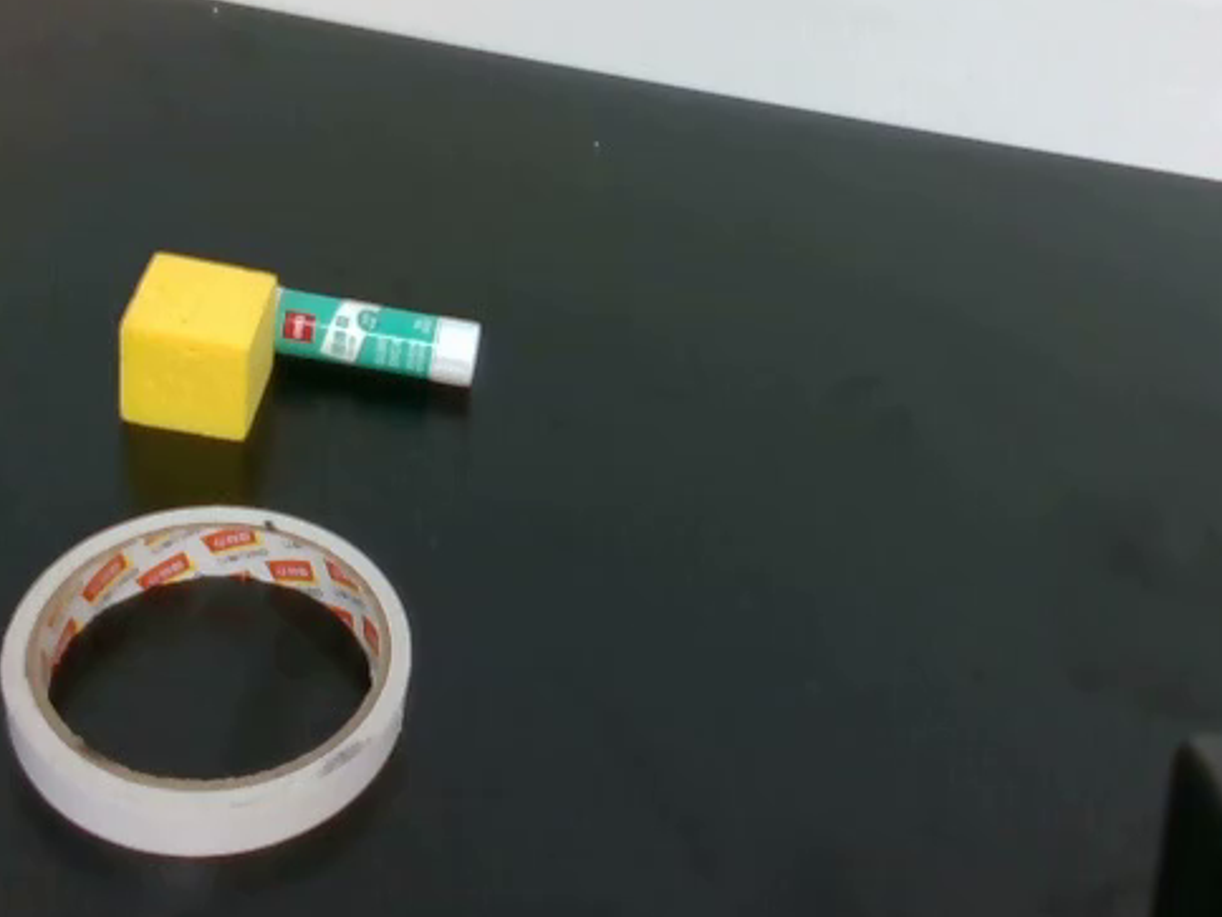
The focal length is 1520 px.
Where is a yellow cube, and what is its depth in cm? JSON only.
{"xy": [200, 317], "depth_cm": 43.7}
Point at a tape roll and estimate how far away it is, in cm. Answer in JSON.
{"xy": [137, 809], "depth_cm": 34.5}
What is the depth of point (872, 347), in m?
0.561
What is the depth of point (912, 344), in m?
0.568
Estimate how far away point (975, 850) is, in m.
0.399
